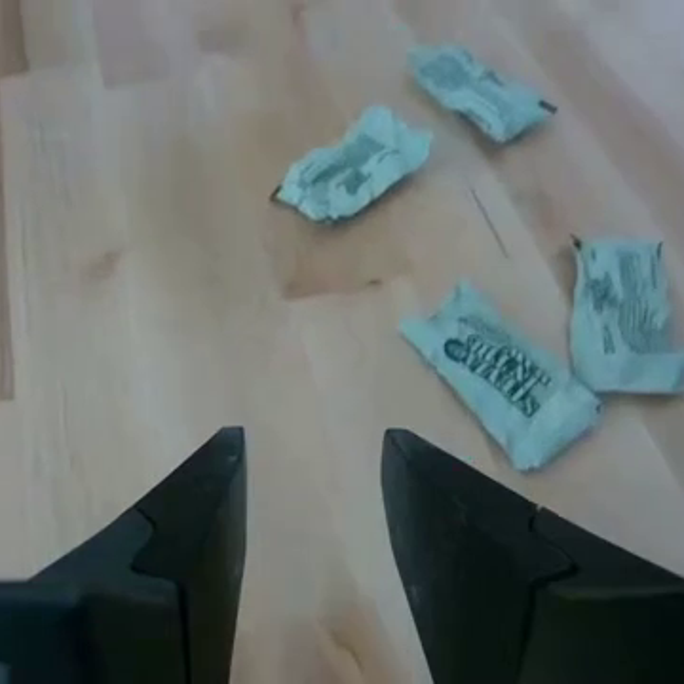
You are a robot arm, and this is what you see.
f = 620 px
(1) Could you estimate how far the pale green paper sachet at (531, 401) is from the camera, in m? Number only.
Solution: 0.175
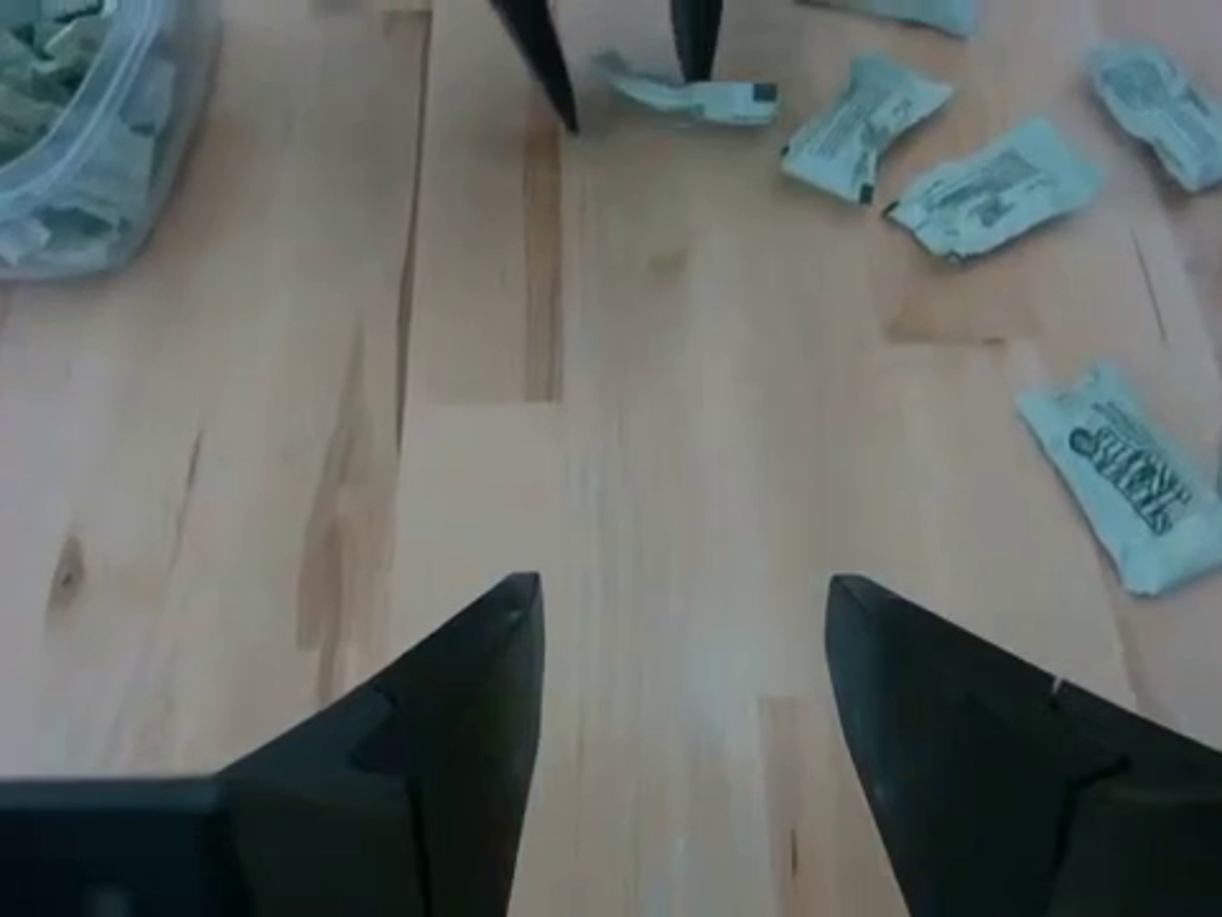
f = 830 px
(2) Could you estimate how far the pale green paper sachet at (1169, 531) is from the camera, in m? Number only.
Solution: 0.198
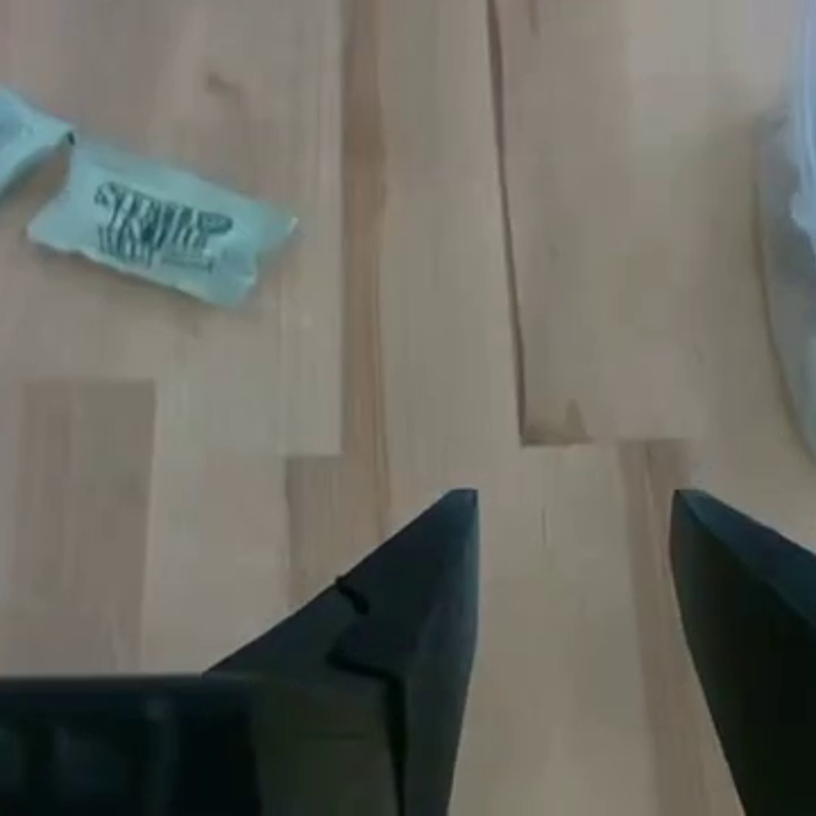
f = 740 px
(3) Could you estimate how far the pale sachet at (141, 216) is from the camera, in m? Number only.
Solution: 0.181
